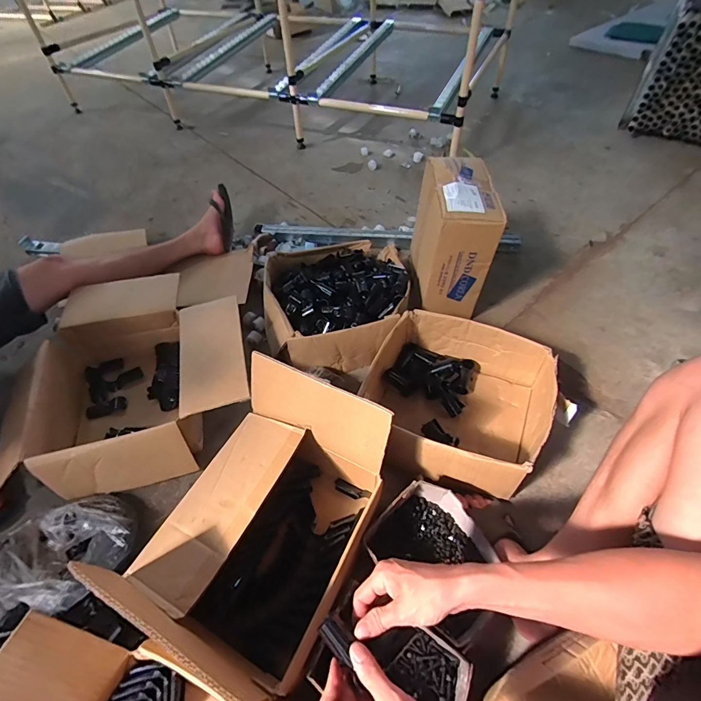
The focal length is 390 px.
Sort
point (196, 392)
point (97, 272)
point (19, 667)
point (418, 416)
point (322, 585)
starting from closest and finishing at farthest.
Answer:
point (19, 667), point (322, 585), point (196, 392), point (418, 416), point (97, 272)

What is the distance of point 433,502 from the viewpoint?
707 mm

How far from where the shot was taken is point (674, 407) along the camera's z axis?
462mm

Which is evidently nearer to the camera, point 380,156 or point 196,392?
point 196,392

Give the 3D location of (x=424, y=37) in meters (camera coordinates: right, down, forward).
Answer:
(0.393, -1.671, 2.069)

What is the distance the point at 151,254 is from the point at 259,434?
2.312ft

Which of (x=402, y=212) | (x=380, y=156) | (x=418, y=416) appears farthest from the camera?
(x=380, y=156)

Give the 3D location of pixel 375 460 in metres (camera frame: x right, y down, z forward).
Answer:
(0.041, 0.179, 0.632)

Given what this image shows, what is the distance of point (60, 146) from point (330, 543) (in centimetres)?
199.3

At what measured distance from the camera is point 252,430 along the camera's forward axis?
2.263 feet

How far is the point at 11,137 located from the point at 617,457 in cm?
261.3

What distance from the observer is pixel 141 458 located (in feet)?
2.394

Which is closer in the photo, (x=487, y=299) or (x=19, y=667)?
(x=19, y=667)

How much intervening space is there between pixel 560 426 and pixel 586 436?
0.058 m

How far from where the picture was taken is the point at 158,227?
53.99 inches

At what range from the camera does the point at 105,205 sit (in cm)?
136.6

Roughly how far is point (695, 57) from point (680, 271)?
0.929 m

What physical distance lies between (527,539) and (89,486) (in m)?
0.831

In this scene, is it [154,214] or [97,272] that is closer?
[97,272]

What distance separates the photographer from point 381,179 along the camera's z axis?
4.773 feet

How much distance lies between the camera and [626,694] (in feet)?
1.357

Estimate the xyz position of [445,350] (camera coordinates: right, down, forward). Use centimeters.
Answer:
(22.6, 0.1, 92.1)

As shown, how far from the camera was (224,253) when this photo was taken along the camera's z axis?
1.136 meters
